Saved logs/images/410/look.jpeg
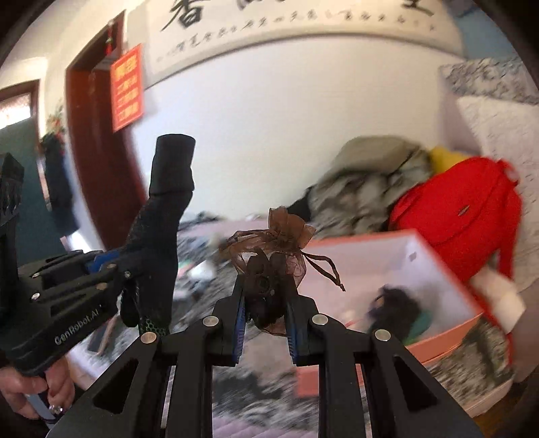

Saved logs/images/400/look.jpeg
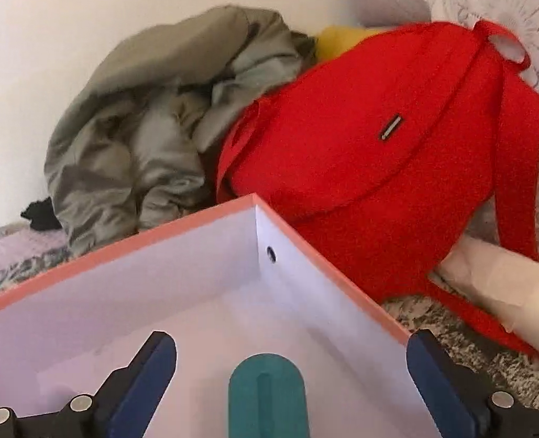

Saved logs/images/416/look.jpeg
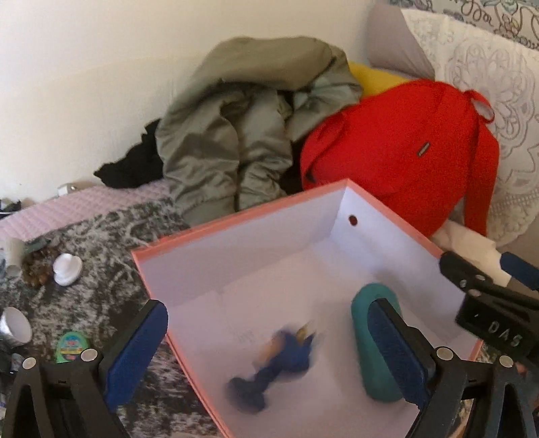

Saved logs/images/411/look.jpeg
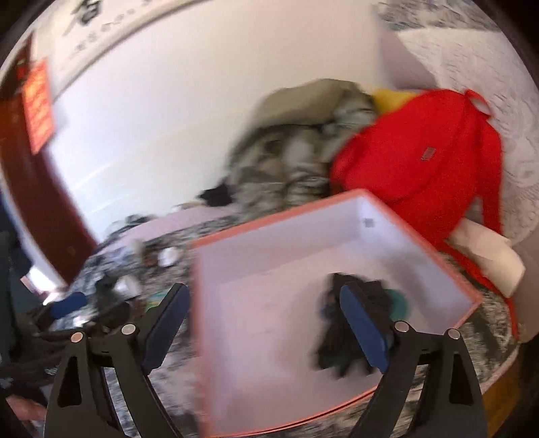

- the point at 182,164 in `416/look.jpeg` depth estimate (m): 0.353
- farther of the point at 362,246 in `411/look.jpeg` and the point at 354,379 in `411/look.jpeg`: point at 362,246 in `411/look.jpeg`
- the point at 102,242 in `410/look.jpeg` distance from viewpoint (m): 1.461
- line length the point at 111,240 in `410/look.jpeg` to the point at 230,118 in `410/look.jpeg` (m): 1.442
